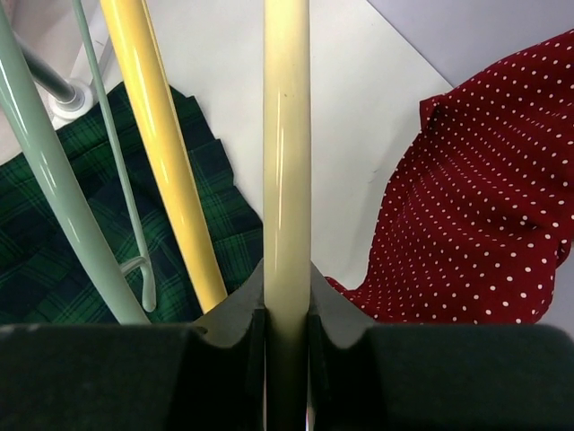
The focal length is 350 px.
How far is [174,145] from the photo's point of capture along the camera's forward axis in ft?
0.379

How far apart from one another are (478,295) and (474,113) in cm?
21.3

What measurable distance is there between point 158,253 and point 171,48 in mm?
303

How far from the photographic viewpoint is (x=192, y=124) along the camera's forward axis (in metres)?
0.500

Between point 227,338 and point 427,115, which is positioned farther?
point 427,115

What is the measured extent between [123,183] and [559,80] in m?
0.466

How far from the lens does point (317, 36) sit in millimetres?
548

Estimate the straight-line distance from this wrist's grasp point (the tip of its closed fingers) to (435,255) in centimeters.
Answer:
19.4

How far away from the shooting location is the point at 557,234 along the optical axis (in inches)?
9.03

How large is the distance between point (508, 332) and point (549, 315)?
59.2cm

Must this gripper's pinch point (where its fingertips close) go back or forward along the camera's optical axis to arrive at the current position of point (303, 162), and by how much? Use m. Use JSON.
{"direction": "back", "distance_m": 0.057}

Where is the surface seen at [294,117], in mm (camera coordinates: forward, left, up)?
(91, -1, 26)

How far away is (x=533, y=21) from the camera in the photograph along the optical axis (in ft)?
1.359

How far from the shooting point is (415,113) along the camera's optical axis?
567 mm

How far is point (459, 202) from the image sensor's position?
30.9cm

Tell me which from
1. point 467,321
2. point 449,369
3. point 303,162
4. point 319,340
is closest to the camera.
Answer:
point 449,369

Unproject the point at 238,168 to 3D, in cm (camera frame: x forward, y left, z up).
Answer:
(51.6, 7.7, 7.5)

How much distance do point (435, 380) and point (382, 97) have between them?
0.584m

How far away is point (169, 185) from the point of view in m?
0.119

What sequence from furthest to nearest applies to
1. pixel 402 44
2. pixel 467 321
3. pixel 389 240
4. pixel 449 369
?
pixel 402 44 → pixel 389 240 → pixel 467 321 → pixel 449 369

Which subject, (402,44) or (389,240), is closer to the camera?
(389,240)

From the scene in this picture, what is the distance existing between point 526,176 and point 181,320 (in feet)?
1.209

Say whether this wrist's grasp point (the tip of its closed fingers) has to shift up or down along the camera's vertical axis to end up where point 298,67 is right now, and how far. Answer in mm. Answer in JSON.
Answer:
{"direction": "up", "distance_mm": 59}

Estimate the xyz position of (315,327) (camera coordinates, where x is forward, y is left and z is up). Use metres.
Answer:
(0.079, -0.006, -0.024)

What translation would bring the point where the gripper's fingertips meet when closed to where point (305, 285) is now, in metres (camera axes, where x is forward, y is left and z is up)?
(-0.056, -0.006, 0.002)

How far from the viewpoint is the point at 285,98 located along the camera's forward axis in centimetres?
9.0

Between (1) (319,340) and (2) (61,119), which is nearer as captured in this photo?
(1) (319,340)
